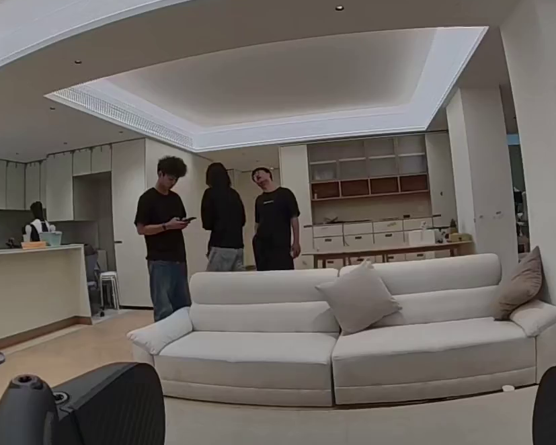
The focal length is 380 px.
Q1. I'd like the distance from the camera to the point at (25, 78). Reply in plain English.
A1. Estimated at 267 centimeters.

Q2. What's the camera's distance to the point at (338, 226)? Reply in plain English.
A2. Roughly 605 centimeters.

Q3. The point at (117, 129): less than 800 centimeters from camera?
A3. Yes.

Q4. Who is nearer to the camera, the point at (186, 93) or the point at (156, 351)? Reply in plain English.
A4. Pretty sure it's the point at (156, 351).

Q5. what is distance between the point at (453, 327) and the point at (156, 351)
Reply in plain English.
A5. Looks like 189 centimeters.

Q6. What's the depth to the point at (453, 327)? Reply in plain English.
A6. It's roughly 214 centimeters from the lens.

Q7. What distance is there between the point at (117, 129) and the point at (25, 78)? Reply in plain English.
A7. Around 196 centimeters.

